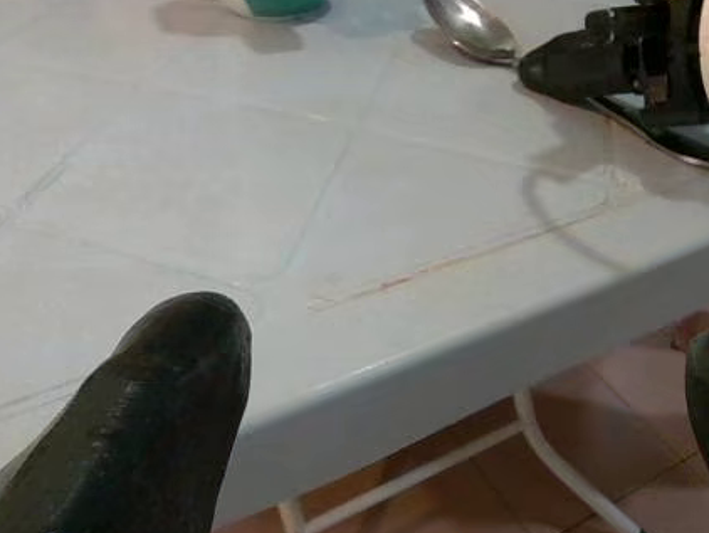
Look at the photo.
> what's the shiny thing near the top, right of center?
The bowl of a spoon
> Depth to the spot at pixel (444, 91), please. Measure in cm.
Approximately 32.4 centimeters
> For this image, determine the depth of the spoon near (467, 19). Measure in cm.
Approximately 35.5 centimeters
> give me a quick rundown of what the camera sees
A white tabletop with faint line patterns and some reddish marks fills most of the view. A metal spoon and a black object are at the upper right, and part of a green and white item shows at the top edge. Dark gripper fingers poke in from the lower left and right edges, with a tiled floor and white table legs below.
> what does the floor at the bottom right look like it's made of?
Reddish-brown tile, probably ceramic
